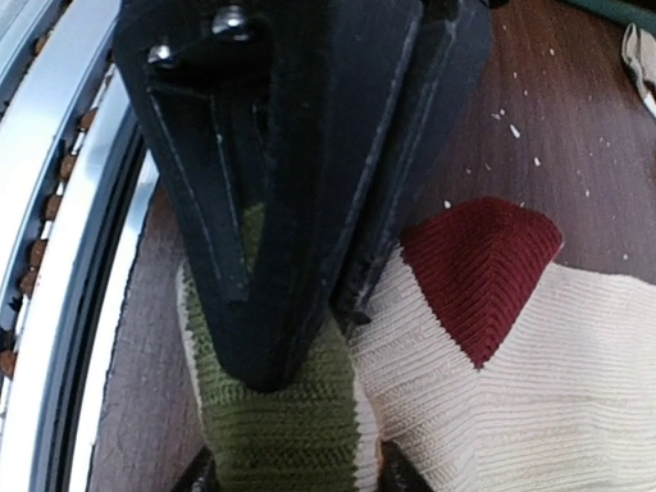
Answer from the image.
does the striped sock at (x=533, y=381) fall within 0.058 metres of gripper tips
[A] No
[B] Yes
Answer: A
